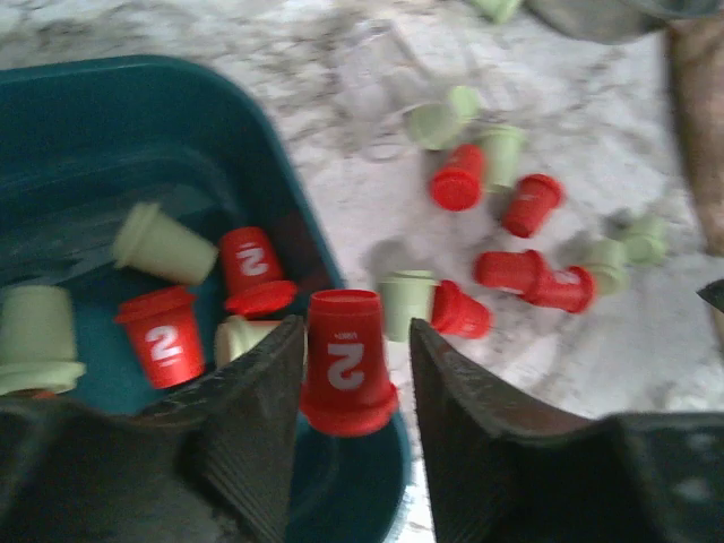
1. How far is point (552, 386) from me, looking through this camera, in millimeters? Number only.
330
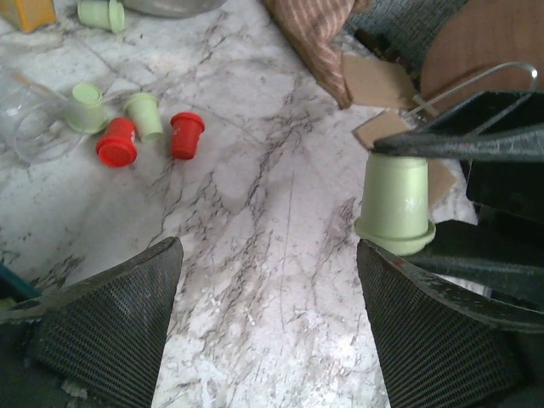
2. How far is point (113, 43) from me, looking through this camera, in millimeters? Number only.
394
